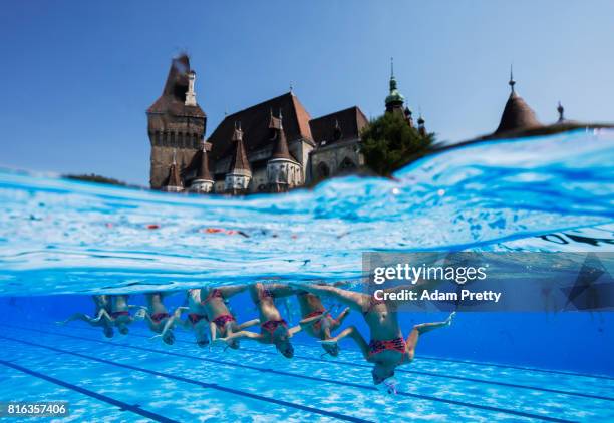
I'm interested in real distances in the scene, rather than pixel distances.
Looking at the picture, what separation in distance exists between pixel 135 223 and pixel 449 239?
685 centimetres

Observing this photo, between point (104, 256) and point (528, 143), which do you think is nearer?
point (528, 143)

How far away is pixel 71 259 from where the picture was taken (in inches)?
383

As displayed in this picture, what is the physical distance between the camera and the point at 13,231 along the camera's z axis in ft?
23.8

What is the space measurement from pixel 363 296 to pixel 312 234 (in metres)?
3.09

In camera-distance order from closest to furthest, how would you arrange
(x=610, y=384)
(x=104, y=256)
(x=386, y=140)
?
(x=104, y=256) → (x=610, y=384) → (x=386, y=140)

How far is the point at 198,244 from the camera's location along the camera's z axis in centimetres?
884

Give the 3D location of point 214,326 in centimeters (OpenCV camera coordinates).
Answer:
(-275, 340, 1102)

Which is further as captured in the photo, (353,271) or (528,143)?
(353,271)

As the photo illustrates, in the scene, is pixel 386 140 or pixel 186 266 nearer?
pixel 186 266

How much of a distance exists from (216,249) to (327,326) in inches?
149

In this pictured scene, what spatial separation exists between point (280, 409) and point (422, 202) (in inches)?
229

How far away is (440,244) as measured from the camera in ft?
29.7

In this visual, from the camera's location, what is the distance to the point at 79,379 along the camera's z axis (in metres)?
11.2

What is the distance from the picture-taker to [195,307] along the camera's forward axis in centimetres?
1285

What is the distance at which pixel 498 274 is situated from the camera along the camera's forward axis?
1686 cm

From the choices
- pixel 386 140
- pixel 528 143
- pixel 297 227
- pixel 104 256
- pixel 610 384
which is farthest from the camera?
pixel 386 140

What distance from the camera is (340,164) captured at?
3769 cm

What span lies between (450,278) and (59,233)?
40.1 ft

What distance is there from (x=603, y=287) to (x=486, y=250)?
1731 centimetres

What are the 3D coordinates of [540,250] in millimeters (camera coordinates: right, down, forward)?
(7079, 1172, 11297)

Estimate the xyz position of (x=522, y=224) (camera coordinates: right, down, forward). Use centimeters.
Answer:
(441, 26, 762)

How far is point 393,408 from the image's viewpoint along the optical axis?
886 cm
